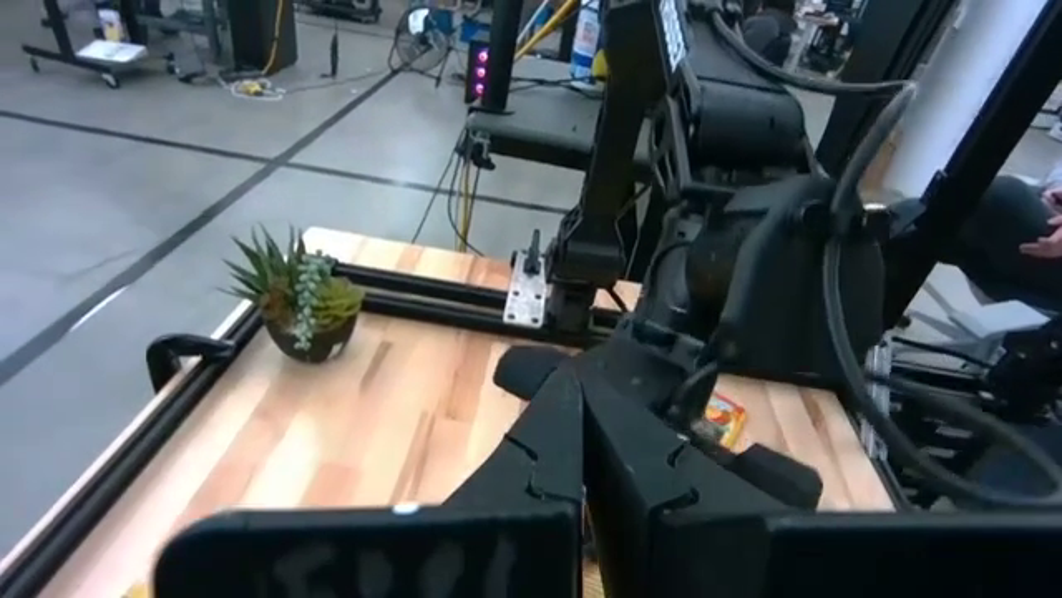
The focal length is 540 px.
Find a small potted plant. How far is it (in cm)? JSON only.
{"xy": [307, 299], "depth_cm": 56.0}
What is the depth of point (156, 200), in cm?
246.5
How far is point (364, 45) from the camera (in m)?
4.927
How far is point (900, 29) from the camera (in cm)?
317.7
